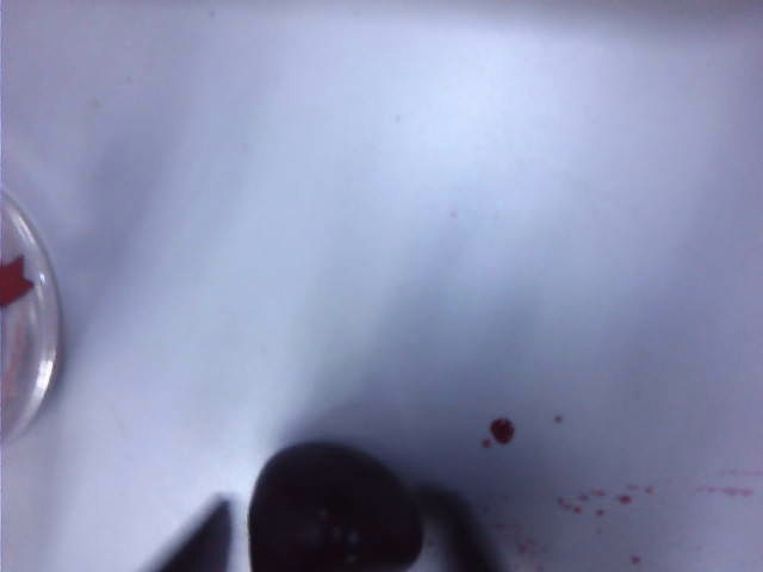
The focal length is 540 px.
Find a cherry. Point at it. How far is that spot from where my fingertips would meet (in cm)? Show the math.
Where the fingertips would meet: pixel (337, 495), depth ~ 9.6 cm
Cherry: pixel (335, 509), depth ~ 9.0 cm
Forward = object depth - fingertip depth = 9.0 - 9.6 = -0.6 cm
Right of the fingertips ~ 0.0 cm
Down from the fingertips ~ 0.0 cm
Distance = sqrt(forward**2 + right**2 + down**2) = sqrt((-0.6)**2 + 0.0**2 + 0.0**2) = 0.6 cm
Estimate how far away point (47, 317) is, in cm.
12.1
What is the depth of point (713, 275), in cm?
9.6
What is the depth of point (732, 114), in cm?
9.5
